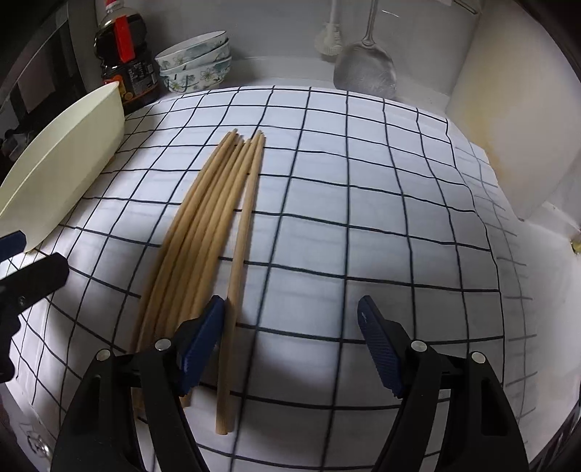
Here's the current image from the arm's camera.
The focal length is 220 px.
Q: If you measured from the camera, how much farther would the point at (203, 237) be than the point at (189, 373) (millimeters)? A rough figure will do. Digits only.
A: 74
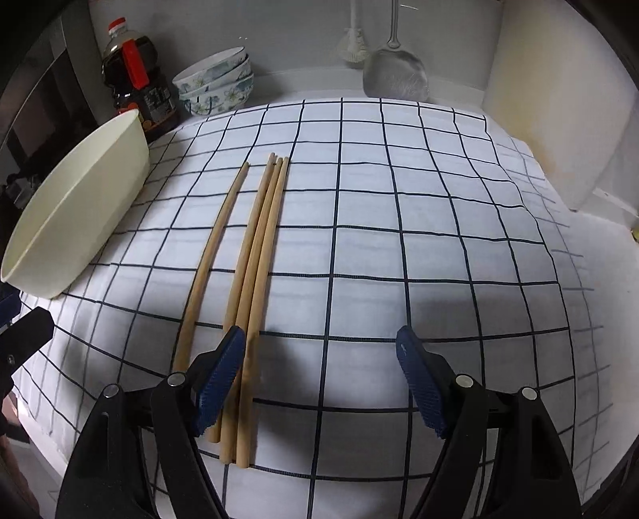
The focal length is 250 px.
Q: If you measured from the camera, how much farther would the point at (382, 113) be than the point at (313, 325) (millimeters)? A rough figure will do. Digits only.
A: 101
